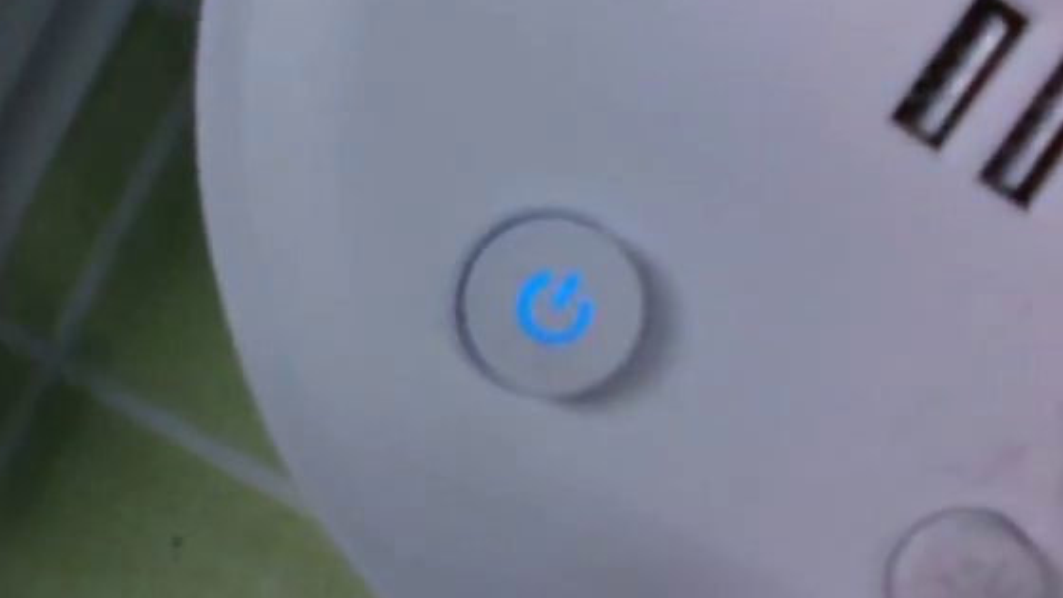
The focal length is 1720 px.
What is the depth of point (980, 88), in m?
0.141
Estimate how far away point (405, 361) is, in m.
0.148
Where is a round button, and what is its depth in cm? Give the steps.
Position in the image: (555, 283)
Opposite edges: (460, 306), (644, 306)
Size in pixels = 644 − 460 = 184 px
True size ≈ 1.5 cm
Distance from the camera = focal length × true size / size in pixels = 1720 × 1.5 / 184 = 14.0 cm
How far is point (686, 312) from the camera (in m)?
0.145
